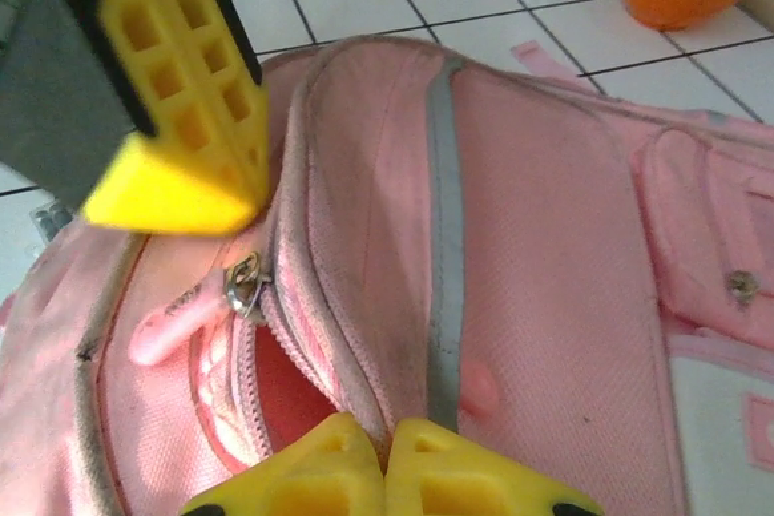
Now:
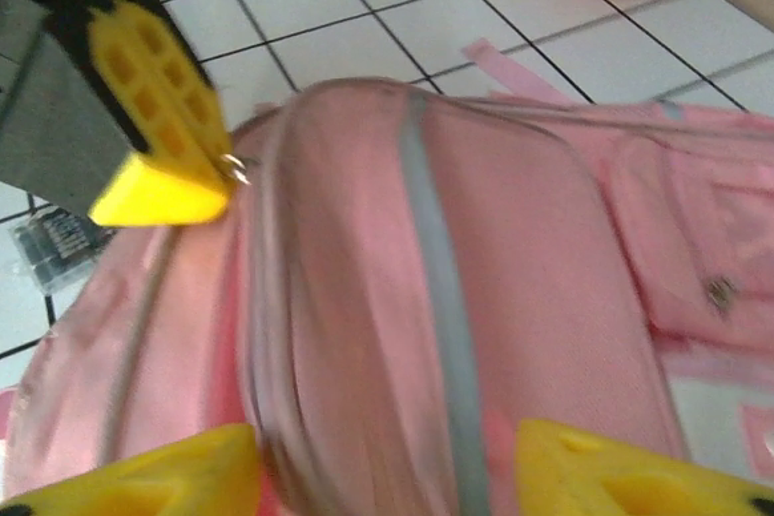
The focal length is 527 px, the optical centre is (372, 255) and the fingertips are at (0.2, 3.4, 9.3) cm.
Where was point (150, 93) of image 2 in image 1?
[174, 71]
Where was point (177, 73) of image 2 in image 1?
[217, 55]
